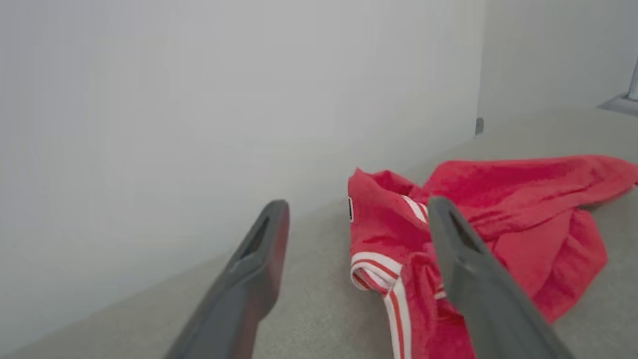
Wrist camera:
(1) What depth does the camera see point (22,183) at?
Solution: 40.0 cm
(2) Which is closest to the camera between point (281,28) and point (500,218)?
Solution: point (500,218)
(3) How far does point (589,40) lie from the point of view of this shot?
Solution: 75.6 cm
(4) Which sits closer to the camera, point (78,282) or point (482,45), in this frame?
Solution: point (78,282)
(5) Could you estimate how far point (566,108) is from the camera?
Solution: 51.2 cm
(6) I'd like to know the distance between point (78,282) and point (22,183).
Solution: 14.3 cm
